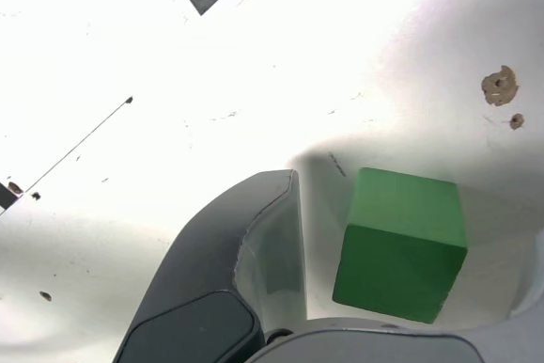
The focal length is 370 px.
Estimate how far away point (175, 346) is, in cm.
6.6
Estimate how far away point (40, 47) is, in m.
0.156
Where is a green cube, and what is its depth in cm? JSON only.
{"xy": [404, 251], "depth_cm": 11.9}
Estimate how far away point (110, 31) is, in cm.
14.4
